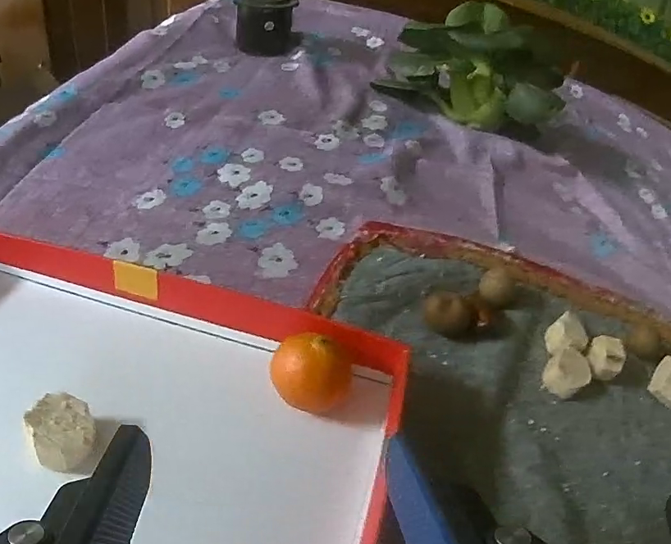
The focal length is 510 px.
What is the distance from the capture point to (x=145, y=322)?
0.238m

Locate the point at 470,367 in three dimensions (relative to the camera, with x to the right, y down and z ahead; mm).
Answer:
(71, 48, 254)

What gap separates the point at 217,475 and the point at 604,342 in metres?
0.219

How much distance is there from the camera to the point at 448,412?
234 mm

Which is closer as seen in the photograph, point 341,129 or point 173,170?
point 173,170

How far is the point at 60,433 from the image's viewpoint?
0.548 feet

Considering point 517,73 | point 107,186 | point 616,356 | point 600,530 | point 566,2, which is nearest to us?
point 600,530

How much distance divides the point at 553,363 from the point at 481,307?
0.169 ft

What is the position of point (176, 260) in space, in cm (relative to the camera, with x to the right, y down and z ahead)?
(-9.1, -0.8, 28.1)

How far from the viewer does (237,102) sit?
41.9cm

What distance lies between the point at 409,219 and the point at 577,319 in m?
0.128

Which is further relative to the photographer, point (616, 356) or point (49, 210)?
point (49, 210)

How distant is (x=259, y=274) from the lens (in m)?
0.285

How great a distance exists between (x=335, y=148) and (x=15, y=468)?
31.1cm

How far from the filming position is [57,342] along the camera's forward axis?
21.8 centimetres

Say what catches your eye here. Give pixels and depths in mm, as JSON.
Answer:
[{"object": "beige chunk", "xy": [60, 432], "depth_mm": 167}, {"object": "red-rimmed white tray", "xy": [191, 296], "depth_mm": 231}, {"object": "black pot", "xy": [267, 22], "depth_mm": 478}, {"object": "purple floral cloth", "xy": [257, 170], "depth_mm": 354}, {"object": "orange", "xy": [312, 372], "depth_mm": 200}]

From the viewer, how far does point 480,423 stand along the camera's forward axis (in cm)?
23.3

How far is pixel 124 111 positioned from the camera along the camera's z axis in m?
0.387
